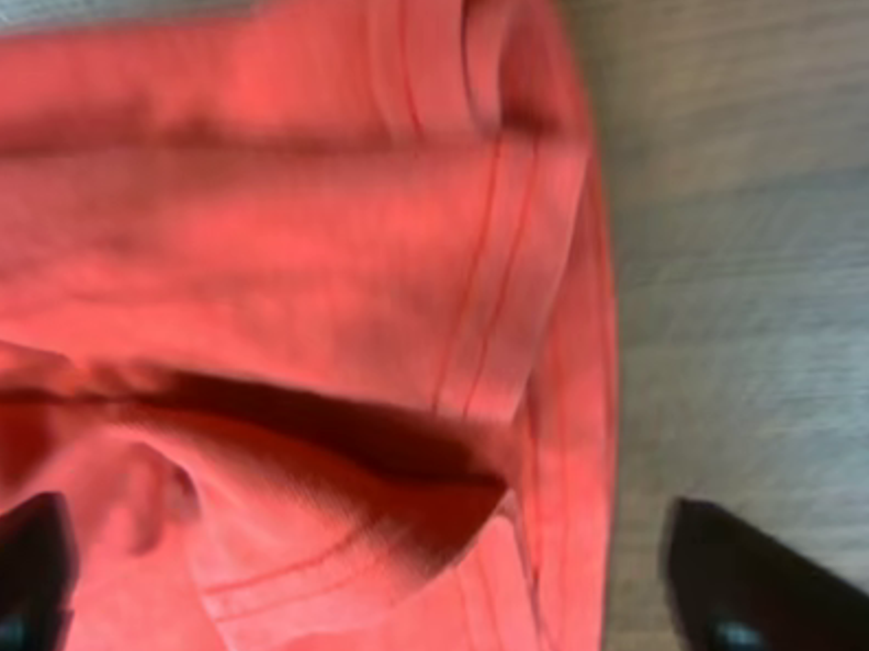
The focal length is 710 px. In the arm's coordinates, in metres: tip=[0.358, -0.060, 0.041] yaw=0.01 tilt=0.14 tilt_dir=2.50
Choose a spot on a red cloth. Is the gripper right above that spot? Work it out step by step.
Red cloth: at (174, 270)
Where the gripper would land: (411, 367)
Offset right in the picture ≈ -0.047 m
Offset up in the picture ≈ 0.017 m
Picture right, in the arm's axes = (cos(yaw), sin(yaw)) = (cos(0.01), sin(0.01)) = (1.000, 0.010)
Picture up, in the arm's axes = (-sin(yaw), cos(yaw)) = (-0.010, 1.000)
Move = offset right · picture right + offset up · picture up = -0.047 · (1.000, 0.010) + 0.017 · (-0.010, 1.000) = (-0.047, 0.017) m
New position = tip + move = (0.358, -0.060) + (-0.047, 0.017) = (0.311, -0.043) m
Length of the move = √((-0.047)² + 0.017²) = 0.050 m
Lined up (within 0.02 m)? 0.050 ≥ 0.02, so no
